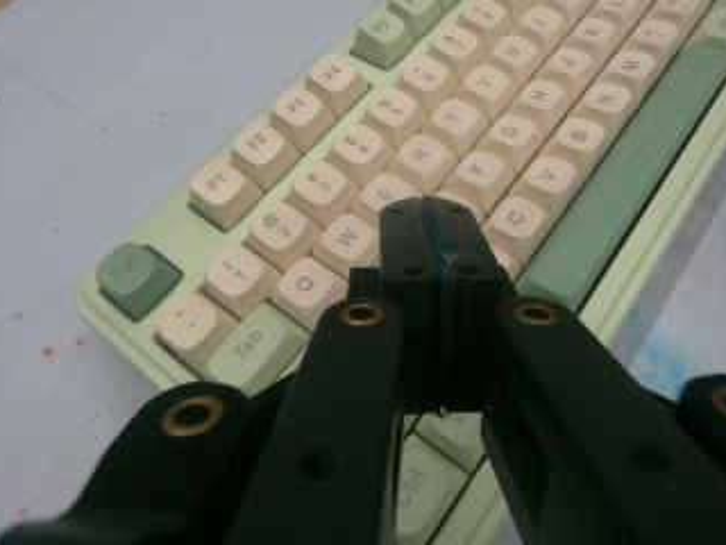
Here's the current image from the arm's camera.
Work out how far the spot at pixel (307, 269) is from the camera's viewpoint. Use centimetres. Roughly 14.5 cm.
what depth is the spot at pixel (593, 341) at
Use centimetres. Roughly 6.9 cm.
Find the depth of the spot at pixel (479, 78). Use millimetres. Roughly 169 mm.
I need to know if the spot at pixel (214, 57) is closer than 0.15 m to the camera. Nope.
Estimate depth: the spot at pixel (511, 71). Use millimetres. Roughly 171 mm.
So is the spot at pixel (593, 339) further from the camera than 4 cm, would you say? Yep.
